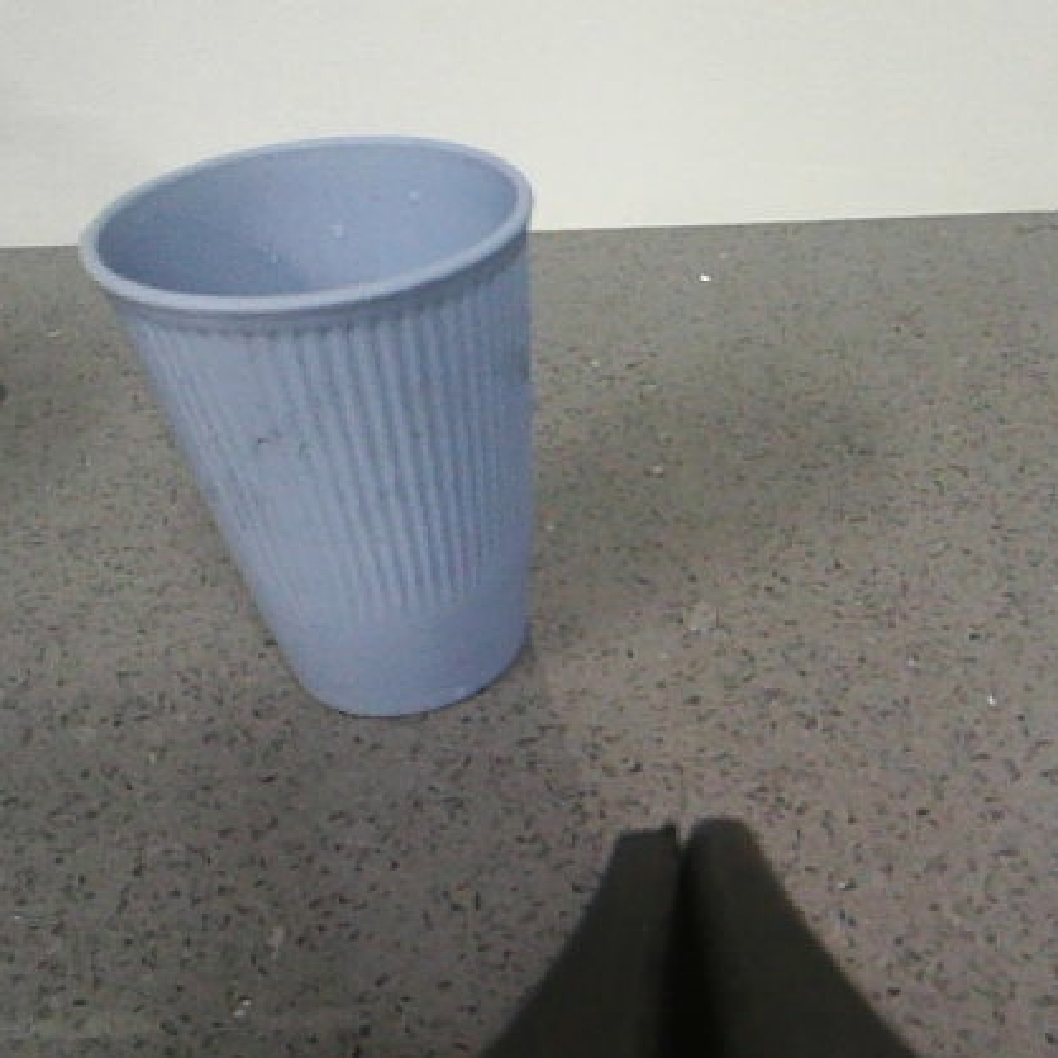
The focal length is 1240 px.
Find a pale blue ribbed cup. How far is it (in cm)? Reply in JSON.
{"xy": [345, 416], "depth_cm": 21.9}
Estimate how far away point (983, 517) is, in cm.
33.2
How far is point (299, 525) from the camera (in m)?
0.234
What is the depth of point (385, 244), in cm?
27.2
